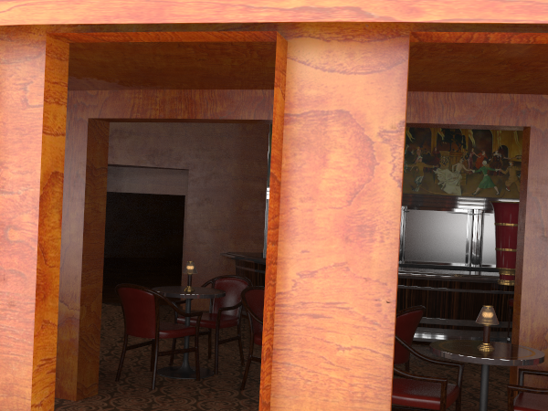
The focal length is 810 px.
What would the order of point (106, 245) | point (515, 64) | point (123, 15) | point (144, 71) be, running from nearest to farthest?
point (123, 15)
point (515, 64)
point (144, 71)
point (106, 245)

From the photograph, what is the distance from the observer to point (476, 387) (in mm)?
6962

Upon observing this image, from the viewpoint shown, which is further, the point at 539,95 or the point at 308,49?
the point at 539,95

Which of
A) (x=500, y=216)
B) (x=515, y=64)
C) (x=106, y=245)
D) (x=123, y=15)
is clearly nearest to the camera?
(x=123, y=15)

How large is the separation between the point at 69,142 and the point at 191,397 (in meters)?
2.11

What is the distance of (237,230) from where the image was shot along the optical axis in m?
14.2

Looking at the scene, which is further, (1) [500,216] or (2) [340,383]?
(1) [500,216]

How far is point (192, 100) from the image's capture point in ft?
18.2

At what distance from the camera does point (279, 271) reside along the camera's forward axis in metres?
2.80

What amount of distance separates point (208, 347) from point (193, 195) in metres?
6.71

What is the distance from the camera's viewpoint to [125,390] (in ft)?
20.5

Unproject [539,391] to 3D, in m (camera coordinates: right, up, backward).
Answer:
(1.41, -0.99, -4.28)

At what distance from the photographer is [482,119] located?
5077 millimetres

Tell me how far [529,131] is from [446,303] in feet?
22.6

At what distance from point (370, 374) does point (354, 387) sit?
0.23 feet

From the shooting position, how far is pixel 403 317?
5.70 metres

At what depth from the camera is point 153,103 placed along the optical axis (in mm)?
5645

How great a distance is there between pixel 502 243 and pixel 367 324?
486cm

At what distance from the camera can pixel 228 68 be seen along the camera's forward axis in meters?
4.63

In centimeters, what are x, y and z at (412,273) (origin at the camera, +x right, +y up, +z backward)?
(196, -96, -1145)

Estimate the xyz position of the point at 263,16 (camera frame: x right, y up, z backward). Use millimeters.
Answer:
(-34, 603, -2607)

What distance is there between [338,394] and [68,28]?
1.65 meters

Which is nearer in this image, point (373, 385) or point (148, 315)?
point (373, 385)
